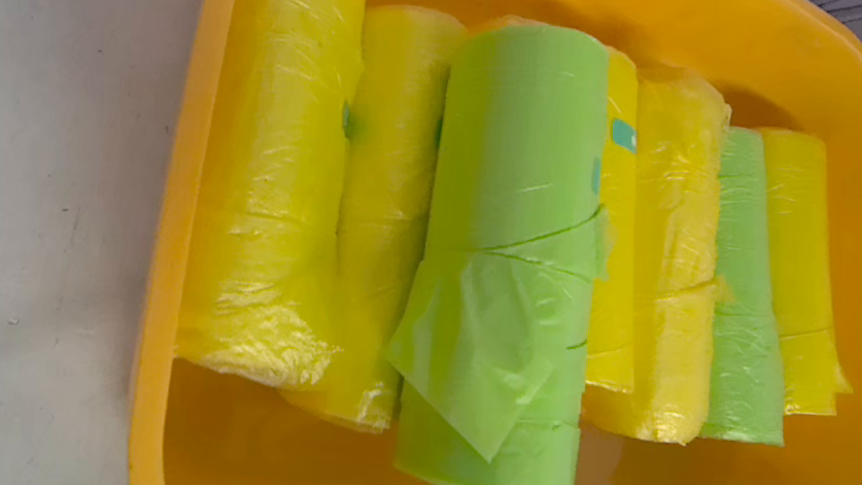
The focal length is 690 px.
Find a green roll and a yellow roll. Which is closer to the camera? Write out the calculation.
Green roll: at (746, 377), depth ≈ 29.6 cm
Yellow roll: at (259, 330), depth ≈ 18.9 cm
Comparison: 18.9 < 29.6
Closer: yellow roll
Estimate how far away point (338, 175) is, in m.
0.217
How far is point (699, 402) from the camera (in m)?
0.281
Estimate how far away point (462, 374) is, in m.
0.181
